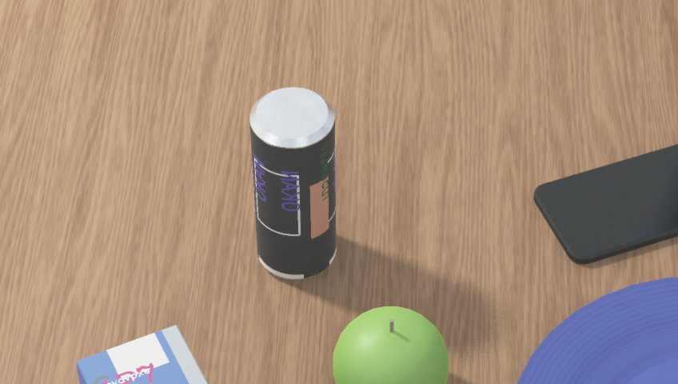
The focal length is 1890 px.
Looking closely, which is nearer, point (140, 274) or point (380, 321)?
point (380, 321)

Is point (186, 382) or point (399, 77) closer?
point (186, 382)

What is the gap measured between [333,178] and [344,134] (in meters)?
0.14

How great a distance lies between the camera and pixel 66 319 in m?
1.24

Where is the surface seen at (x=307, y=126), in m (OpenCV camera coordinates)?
(-0.019, -0.040, 1.166)

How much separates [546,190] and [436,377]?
8.27 inches

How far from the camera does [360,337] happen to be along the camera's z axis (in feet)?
3.76

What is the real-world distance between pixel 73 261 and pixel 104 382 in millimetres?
175

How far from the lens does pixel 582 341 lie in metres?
1.21

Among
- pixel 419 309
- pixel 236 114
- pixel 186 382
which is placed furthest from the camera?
pixel 236 114

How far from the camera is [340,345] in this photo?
1.16 m

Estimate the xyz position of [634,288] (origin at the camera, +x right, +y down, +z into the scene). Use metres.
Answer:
(0.192, 0.063, 1.231)

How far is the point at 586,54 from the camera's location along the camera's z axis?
1.40 metres

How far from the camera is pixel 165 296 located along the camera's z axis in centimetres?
124.9

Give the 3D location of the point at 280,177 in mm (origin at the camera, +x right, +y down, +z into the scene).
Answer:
(-37, -9, 1181)

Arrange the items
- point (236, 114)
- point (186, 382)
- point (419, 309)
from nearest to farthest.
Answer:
1. point (186, 382)
2. point (419, 309)
3. point (236, 114)

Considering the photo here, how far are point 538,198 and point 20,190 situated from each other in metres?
0.36

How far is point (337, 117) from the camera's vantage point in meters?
1.36

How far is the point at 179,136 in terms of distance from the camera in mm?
1349

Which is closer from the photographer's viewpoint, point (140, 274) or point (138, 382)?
point (138, 382)

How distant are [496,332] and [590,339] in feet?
0.20

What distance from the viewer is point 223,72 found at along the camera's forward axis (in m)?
1.39

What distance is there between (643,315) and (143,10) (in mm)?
464
